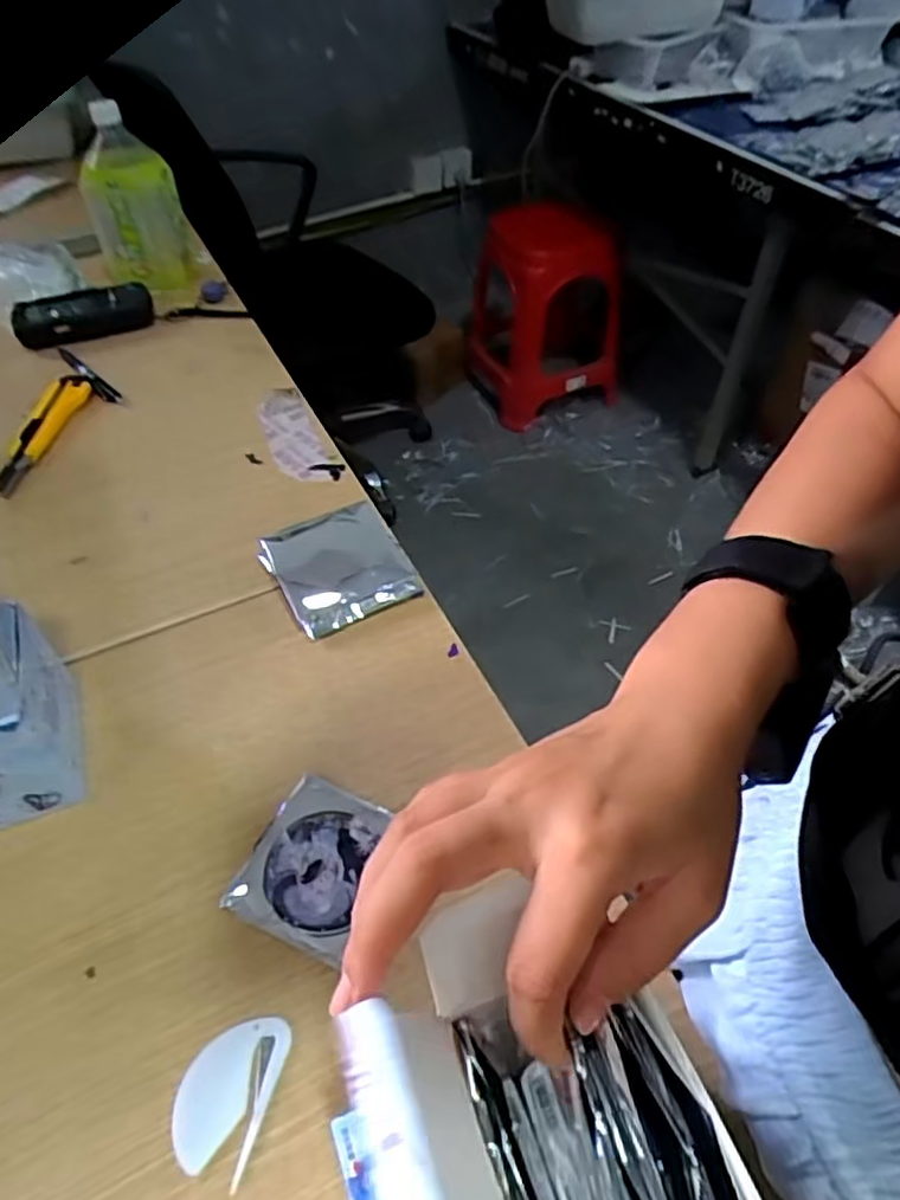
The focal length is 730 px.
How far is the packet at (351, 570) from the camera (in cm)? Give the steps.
Endpoints: (283, 593), (399, 541)
True size ≈ 10.2 cm
Apparent size = √((399 - 283)² + (593 - 541)²) = 127 px
Depth = focal length × true size / apparent size = 730 × 10.2 / 127 = 58.6 cm
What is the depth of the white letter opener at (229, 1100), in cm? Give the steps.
Endpoints: (253, 1018), (194, 1176)
True size ≈ 8.7 cm
Apparent size = √((253 - 194)² + (1176 - 1018)²) = 169 px
Depth = focal length × true size / apparent size = 730 × 8.7 / 169 = 37.6 cm
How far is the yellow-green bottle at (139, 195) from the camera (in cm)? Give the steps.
Endpoints: (96, 99), (164, 291)
True size ≈ 24.8 cm
Apparent size = √((164 - 96)² + (291 - 99)²) = 204 px
Depth = focal length × true size / apparent size = 730 × 24.8 / 204 = 88.7 cm
